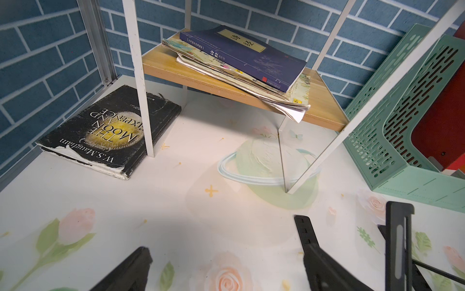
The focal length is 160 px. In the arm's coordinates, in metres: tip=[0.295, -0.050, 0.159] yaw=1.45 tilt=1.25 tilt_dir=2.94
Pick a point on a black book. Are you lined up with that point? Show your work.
Black book: at (99, 140)
Where the gripper would land if lowered straight down: (197, 289)
Gap right in the picture ~ -0.202 m
Gap up in the picture ~ 0.191 m
Picture right, in the arm's axes = (cos(yaw), sin(yaw)) = (cos(1.45), sin(1.45)) = (0.121, 0.993)
Picture up, in the arm's axes = (-sin(yaw), cos(yaw)) = (-0.993, 0.121)
Move = gap right * picture right + gap up * picture up = -0.202 * (0.121, 0.993) + 0.191 * (-0.993, 0.121) = (-0.214, -0.177) m
New position = tip + move = (0.295, -0.050) + (-0.214, -0.177) = (0.081, -0.227) m
Length of the move = sqrt((-0.214)**2 + (-0.177)**2) = 0.278 m
Lined up (within 0.02 m)? 0.278 >= 0.02, so no
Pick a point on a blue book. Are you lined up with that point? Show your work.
Blue book: at (275, 68)
Where the gripper would land if lowered straight down: (197, 289)
Gap right in the picture ~ 0.064 m
Gap up in the picture ~ 0.223 m
Picture right, in the arm's axes = (cos(yaw), sin(yaw)) = (cos(1.45), sin(1.45)) = (0.121, 0.993)
Picture up, in the arm's axes = (-sin(yaw), cos(yaw)) = (-0.993, 0.121)
Move = gap right * picture right + gap up * picture up = 0.064 * (0.121, 0.993) + 0.223 * (-0.993, 0.121) = (-0.214, 0.091) m
New position = tip + move = (0.295, -0.050) + (-0.214, 0.091) = (0.081, 0.041) m
Length of the move = sqrt((-0.214)**2 + 0.091**2) = 0.233 m
Lined up (within 0.02 m)? 0.233 >= 0.02, so no
